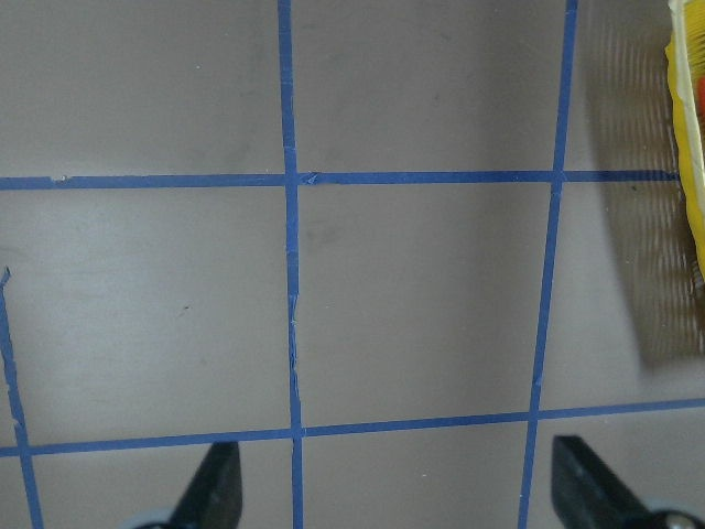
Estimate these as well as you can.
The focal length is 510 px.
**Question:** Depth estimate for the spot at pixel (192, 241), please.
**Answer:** 43.6 centimetres

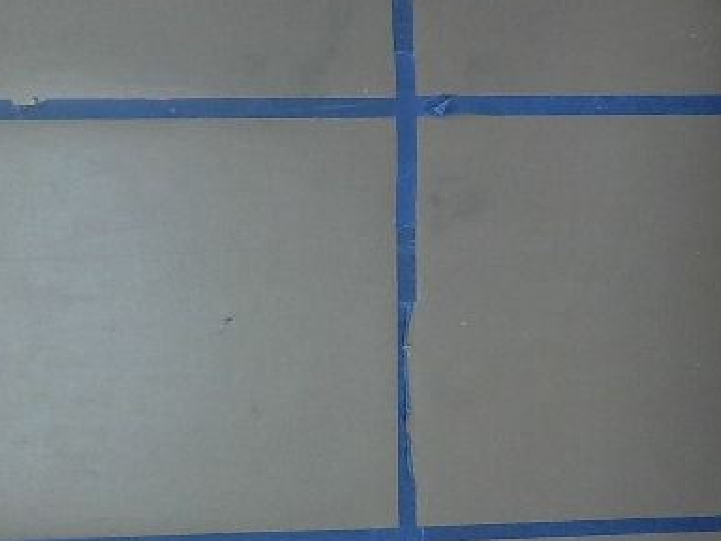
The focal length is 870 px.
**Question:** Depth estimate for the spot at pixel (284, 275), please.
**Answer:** 46.1 centimetres

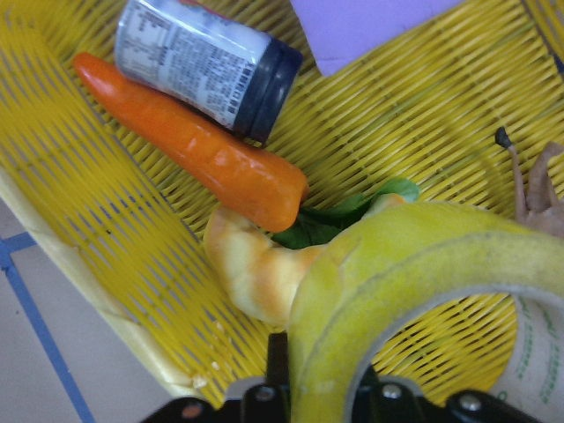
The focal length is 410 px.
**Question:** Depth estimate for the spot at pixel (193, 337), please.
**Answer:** 21.8 centimetres

